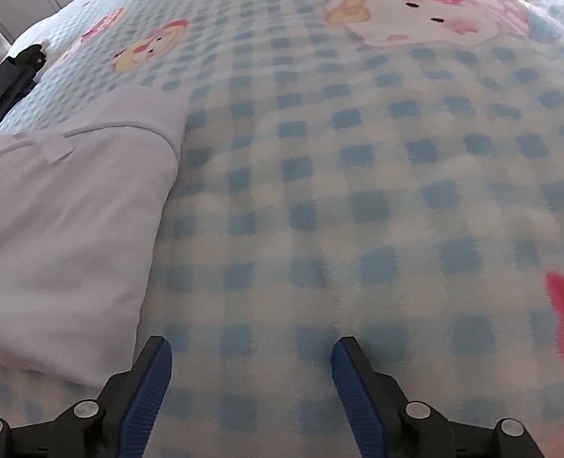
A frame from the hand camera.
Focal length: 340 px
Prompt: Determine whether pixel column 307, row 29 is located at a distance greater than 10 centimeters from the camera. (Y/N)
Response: Y.

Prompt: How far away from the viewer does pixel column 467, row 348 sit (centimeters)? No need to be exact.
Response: 10 centimeters.

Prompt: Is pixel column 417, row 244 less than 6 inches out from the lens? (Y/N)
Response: Y.

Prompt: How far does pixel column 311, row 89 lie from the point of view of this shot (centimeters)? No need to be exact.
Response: 19 centimeters.

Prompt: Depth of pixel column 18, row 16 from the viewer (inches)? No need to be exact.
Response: 67 inches.

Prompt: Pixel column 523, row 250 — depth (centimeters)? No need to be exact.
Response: 11 centimeters.

